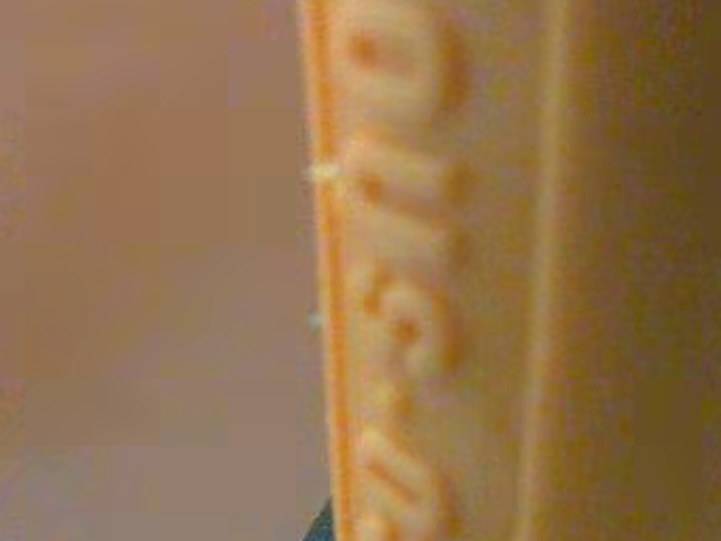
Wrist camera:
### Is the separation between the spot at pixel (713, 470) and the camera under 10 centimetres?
yes

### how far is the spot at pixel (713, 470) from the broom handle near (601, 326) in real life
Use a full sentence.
The distance of the broom handle near (601, 326) from the spot at pixel (713, 470) is about 1.1 centimetres.

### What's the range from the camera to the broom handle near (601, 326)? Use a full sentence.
The estimated depth of the broom handle near (601, 326) from the camera is 4.7 centimetres.

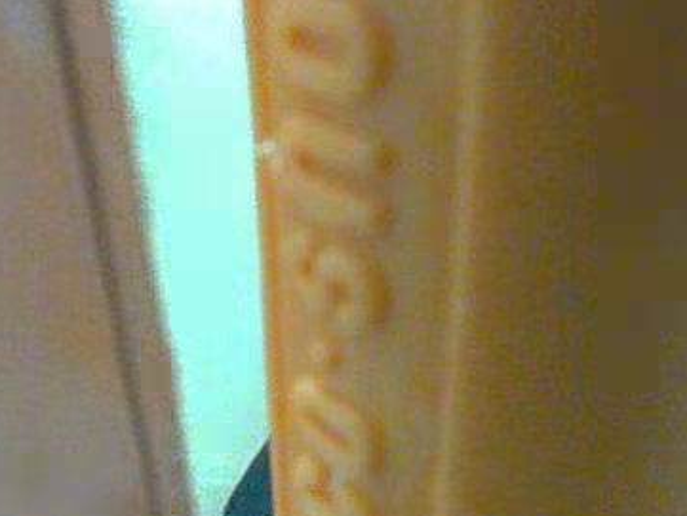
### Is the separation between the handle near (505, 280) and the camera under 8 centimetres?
yes

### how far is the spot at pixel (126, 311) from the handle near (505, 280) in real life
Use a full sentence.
The distance of the handle near (505, 280) from the spot at pixel (126, 311) is about 64.5 centimetres.

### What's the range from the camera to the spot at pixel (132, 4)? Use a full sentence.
The estimated depth of the spot at pixel (132, 4) from the camera is 56.2 centimetres.

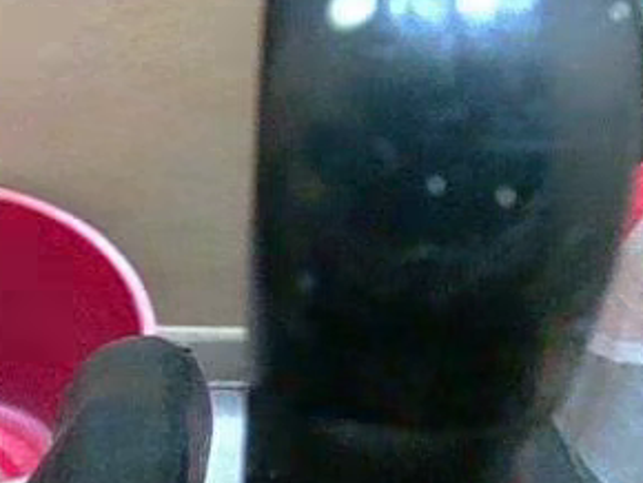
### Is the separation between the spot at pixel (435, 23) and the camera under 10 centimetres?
yes

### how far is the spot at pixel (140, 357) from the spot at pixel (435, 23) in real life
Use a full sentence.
The distance of the spot at pixel (435, 23) from the spot at pixel (140, 357) is about 4.5 centimetres.

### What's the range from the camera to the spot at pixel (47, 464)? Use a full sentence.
The estimated depth of the spot at pixel (47, 464) from the camera is 6.8 centimetres.

